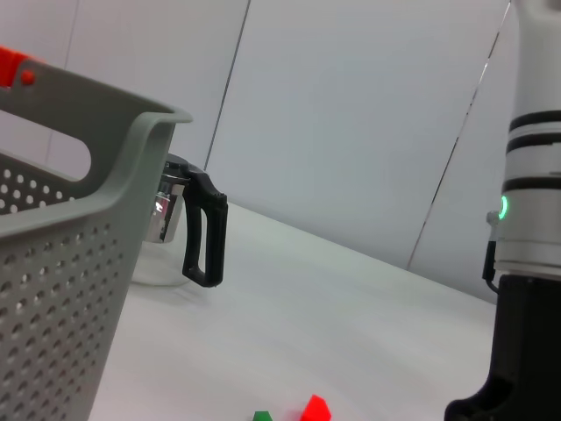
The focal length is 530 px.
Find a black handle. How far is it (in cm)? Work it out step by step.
Pixel: (202, 195)
Opposite edges: (204, 172), (205, 287)
Size in the image = √((205 - 204)² + (287 - 172)²) = 115 px
True size ≈ 10.9 cm
Distance = focal length × true size / size in the image = 530 × 10.9 / 115 = 50.2 cm
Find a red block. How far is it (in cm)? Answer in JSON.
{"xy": [318, 407], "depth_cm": 38.6}
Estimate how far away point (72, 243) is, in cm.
22.2
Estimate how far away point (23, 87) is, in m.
0.34
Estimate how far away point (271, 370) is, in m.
0.44
